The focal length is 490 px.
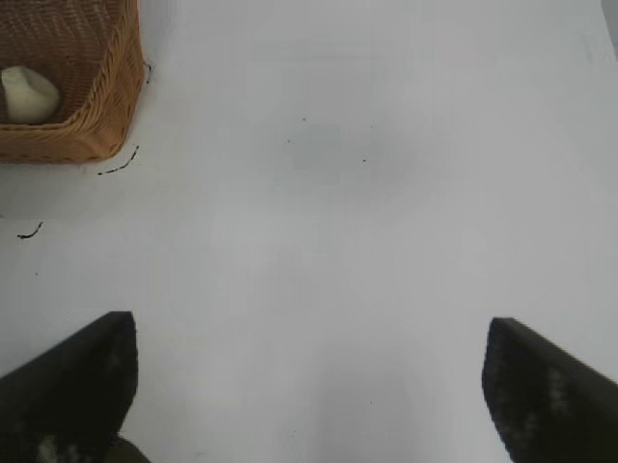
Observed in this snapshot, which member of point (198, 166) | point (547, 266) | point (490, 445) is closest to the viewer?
point (490, 445)

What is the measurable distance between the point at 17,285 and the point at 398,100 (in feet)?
1.250

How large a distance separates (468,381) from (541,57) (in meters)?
0.347

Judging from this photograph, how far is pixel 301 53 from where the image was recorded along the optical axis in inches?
21.27

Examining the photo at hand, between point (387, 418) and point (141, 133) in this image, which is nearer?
point (387, 418)

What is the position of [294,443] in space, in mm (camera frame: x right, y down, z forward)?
(-12, 150, 336)

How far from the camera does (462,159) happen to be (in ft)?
1.484

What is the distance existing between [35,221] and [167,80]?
196mm

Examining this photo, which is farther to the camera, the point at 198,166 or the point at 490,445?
the point at 198,166

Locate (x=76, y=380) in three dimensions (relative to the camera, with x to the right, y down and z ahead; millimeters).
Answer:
(-43, 30, 92)

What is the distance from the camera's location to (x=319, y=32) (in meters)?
0.556

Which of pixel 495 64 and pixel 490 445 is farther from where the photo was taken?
pixel 495 64

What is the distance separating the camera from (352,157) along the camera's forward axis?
18.20 inches

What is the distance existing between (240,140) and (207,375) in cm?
22.6

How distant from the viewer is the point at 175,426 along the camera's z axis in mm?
347

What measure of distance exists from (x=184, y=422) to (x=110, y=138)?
25.2cm

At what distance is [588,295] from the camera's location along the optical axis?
0.377 m

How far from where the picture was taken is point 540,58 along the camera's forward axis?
1.676ft

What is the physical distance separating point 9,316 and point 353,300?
27.5 centimetres

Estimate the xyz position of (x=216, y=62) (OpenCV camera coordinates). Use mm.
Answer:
(-104, -173, 542)

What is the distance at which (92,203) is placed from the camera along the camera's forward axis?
0.455 m

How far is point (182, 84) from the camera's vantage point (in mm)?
528

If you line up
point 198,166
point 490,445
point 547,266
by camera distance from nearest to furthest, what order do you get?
point 490,445 → point 547,266 → point 198,166
